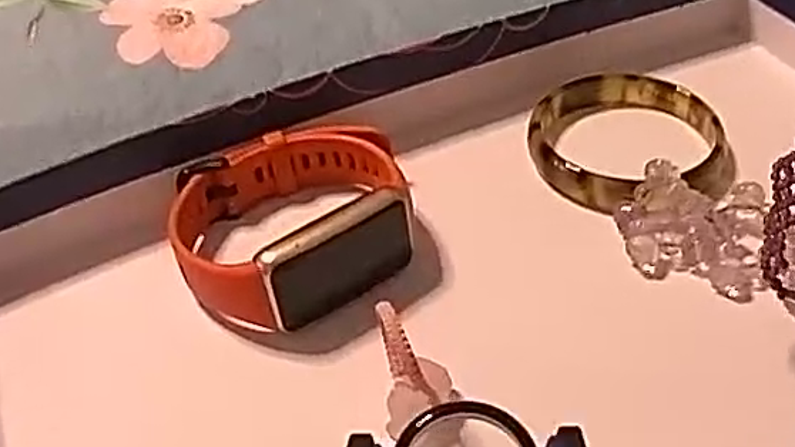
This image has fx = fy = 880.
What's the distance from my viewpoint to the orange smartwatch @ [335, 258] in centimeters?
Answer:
roughly 21.5 centimetres
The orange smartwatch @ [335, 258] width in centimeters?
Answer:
roughly 6.2 centimetres
